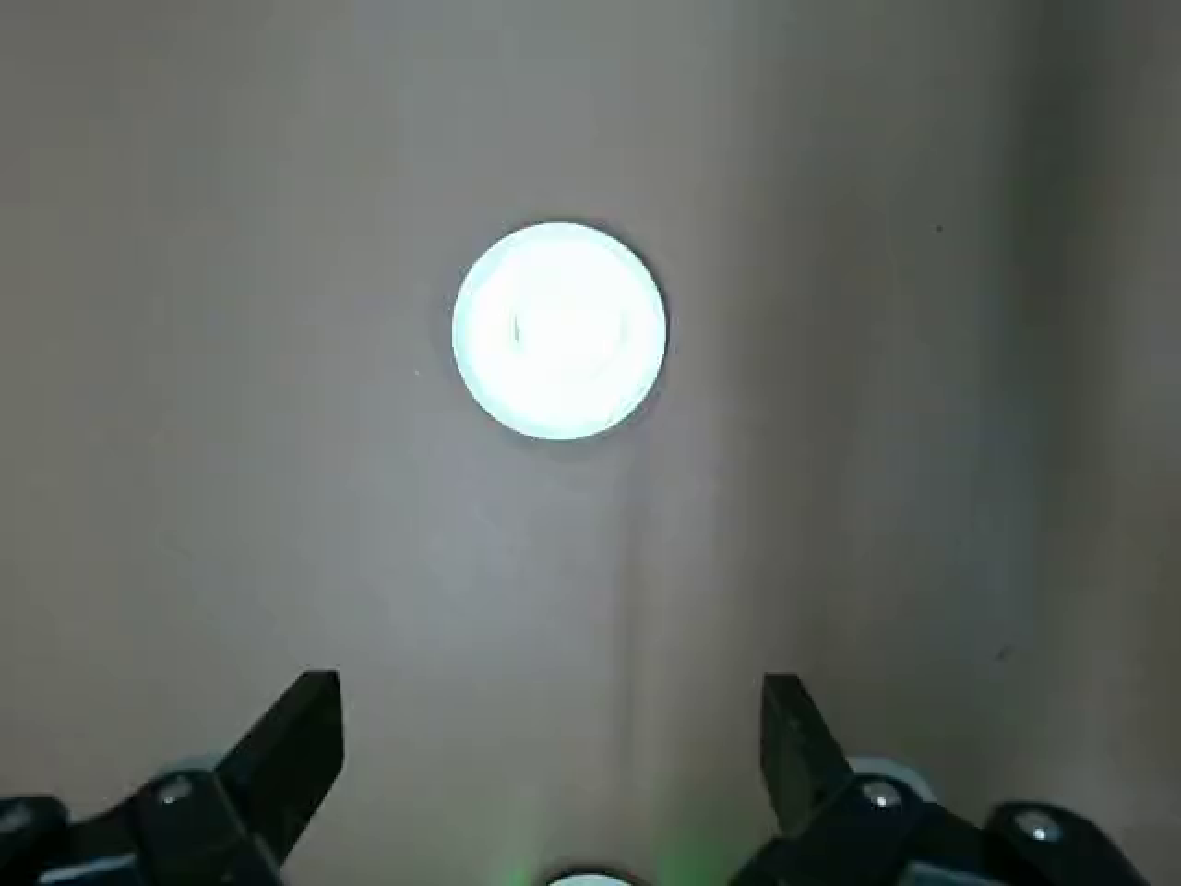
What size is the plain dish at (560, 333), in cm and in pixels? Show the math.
Actual size ≈ 18.8 cm
Opposite edges: (559, 222), (559, 440)
Size in the image = 440 − 222 = 218 px
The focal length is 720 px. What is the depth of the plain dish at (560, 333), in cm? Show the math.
Distance = focal length × actual size / size in the image = 720 × 18.8 / 218 = 62.1 cm
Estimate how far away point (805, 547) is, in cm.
65.9
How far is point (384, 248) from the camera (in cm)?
63.3
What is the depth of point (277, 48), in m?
0.611
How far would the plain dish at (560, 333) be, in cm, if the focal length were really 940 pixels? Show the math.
Distance = focal length × actual size / size in the image = 940 × 18.8 / 218 = 81.1 cm
